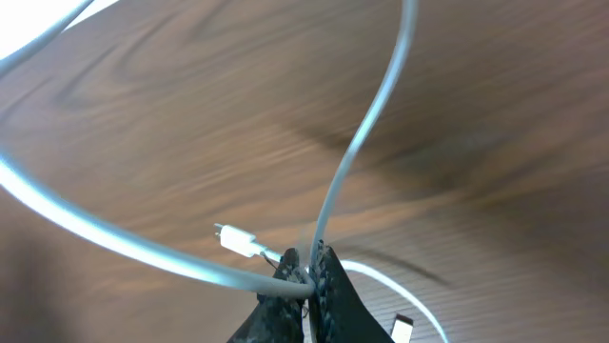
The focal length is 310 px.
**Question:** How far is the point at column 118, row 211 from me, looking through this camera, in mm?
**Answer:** 309 millimetres

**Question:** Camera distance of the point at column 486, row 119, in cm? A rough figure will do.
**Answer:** 23 centimetres

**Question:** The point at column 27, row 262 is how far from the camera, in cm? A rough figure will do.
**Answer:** 33 centimetres

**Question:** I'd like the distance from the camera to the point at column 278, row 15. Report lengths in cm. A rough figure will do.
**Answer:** 30 centimetres

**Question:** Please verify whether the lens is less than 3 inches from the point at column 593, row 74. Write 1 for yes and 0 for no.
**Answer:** 0

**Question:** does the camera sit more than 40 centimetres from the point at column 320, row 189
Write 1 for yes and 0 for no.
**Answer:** 0

